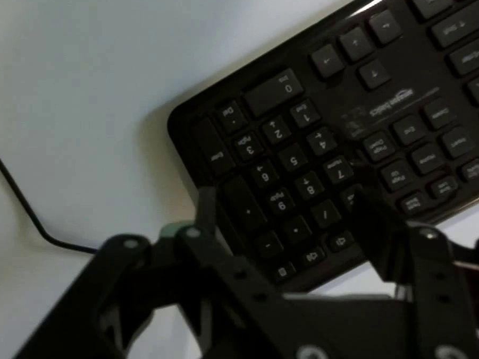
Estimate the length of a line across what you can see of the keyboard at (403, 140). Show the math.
Actual size: about 13.5 cm
Endpoints: (335, 13), (445, 218)
Size in the image = sqrt((445 - 335)^2 + (218 - 13)^2) = 233 px
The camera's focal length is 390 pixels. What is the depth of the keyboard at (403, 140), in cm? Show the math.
Depth = focal length * actual size / size in the image = 390 * 13.5 / 233 = 22.6 cm
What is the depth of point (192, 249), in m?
0.113
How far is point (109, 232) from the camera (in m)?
0.263
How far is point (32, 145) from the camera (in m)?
0.264
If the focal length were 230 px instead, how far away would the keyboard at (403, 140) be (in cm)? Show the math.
Depth = focal length * actual size / size in the image = 230 * 13.5 / 233 = 13.3 cm
